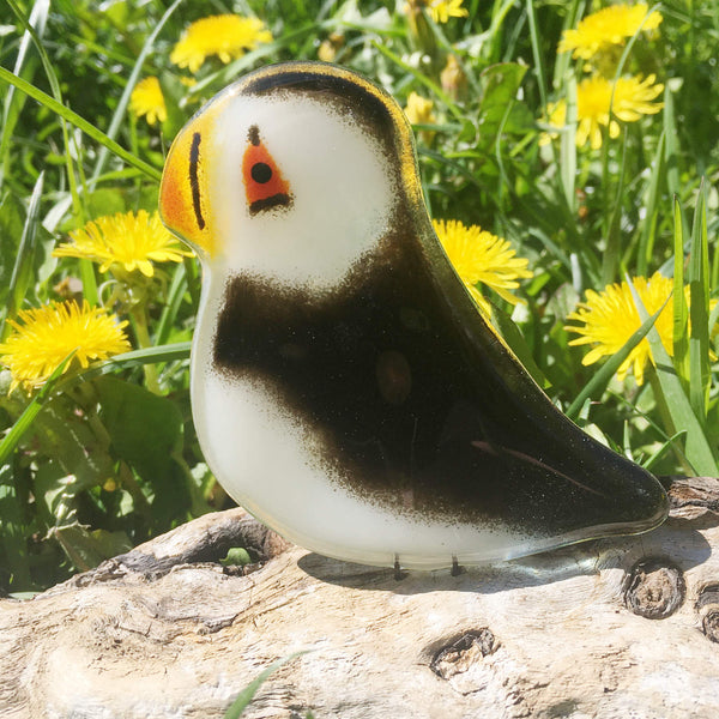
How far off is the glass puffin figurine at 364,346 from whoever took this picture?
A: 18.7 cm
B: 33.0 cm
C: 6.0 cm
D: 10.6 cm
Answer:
B
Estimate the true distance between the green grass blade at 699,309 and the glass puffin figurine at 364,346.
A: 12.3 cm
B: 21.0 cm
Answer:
A
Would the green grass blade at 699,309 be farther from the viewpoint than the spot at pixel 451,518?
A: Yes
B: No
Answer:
A
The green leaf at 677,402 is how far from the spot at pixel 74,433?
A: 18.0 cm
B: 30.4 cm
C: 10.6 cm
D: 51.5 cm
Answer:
A
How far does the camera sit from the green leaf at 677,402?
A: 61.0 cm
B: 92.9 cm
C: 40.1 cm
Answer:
C
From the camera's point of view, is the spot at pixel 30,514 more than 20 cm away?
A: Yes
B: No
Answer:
A
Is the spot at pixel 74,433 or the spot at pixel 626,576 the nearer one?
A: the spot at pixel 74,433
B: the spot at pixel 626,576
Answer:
B
